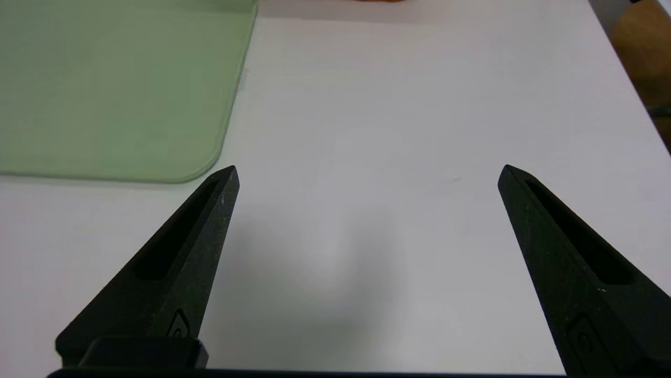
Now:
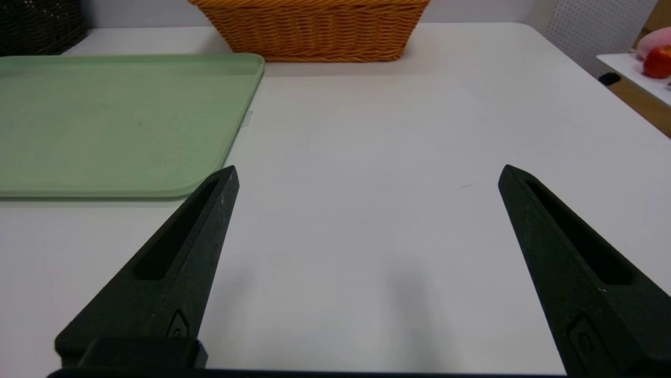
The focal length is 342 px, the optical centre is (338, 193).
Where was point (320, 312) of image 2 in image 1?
[317, 313]
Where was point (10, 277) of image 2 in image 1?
[41, 266]
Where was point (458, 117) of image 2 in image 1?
[462, 93]
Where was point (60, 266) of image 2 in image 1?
[84, 257]
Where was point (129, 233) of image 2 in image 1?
[140, 224]
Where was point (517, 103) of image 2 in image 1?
[525, 75]
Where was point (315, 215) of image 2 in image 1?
[313, 211]
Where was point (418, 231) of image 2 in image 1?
[406, 234]
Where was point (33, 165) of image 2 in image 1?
[27, 133]
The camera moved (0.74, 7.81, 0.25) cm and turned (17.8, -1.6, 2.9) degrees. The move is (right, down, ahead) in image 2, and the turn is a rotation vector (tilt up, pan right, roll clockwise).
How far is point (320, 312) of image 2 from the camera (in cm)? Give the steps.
Same point in image 1: (317, 313)
Lens distortion: small
Corrected for the turn = (317, 313) rotated by (-17.8, 1.6, -2.9) degrees = (334, 453)
Parallax in y = 453 − 312 = 141 px
Pixels from centre = 453 − 193 = 260 px
Depth = (focal length × move down − pixels from centre × move ahead) ÷ parallax = (342 × 7.81 − 260 × 0.25) ÷ 141 = (2671.02 − 65) ÷ 141 = 2606.02 ÷ 141 = 18.5 cm
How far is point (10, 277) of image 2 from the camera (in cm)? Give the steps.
Same point in image 1: (41, 266)
Lens distortion: small
Corrected for the turn = (41, 266) rotated by (-17.8, 1.6, -2.9) degrees = (27, 403)
Parallax in y = 403 − 277 = 126 px
Pixels from centre = 403 − 193 = 210 px
Depth = (focal length × move down − pixels from centre × move ahead) ÷ parallax = (342 × 7.81 − 210 × 0.25) ÷ 126 = (2671.02 − 52.5) ÷ 126 = 2618.52 ÷ 126 = 20.8 cm
